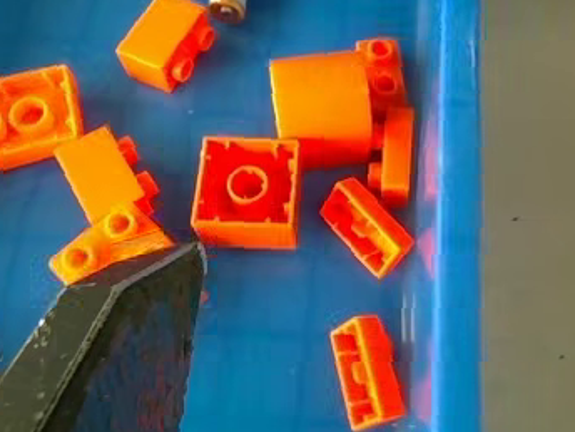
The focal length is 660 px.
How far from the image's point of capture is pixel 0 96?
23.5cm

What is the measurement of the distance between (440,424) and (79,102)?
6.57 inches

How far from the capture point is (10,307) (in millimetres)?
209

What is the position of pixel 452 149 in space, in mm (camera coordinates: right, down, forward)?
(42, -17, 166)

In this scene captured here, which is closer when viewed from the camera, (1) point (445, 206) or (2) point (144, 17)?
(1) point (445, 206)

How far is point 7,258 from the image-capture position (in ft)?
0.708

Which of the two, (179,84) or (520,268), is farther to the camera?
(179,84)

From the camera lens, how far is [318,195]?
217mm

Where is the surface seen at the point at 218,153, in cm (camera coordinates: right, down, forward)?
(-2.0, -1.9, 20.8)

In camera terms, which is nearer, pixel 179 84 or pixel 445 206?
pixel 445 206

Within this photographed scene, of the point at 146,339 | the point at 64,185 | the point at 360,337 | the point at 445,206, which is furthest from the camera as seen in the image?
the point at 64,185

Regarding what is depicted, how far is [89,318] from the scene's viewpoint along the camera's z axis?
7.2cm

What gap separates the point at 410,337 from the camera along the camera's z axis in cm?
19.5

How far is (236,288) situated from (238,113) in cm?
6.4

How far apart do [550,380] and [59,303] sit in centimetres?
15.7

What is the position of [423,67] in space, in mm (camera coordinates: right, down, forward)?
(48, -52, 230)

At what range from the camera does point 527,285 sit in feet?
0.652

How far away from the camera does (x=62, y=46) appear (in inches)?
9.91

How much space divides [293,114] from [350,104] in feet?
0.058

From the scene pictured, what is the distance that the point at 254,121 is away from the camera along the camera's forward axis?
0.757 ft

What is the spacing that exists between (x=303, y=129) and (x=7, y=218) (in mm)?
98

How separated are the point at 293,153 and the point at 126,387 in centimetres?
14.3

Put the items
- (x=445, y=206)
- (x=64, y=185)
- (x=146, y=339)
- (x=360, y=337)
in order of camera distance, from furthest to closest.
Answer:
(x=64, y=185) → (x=360, y=337) → (x=445, y=206) → (x=146, y=339)
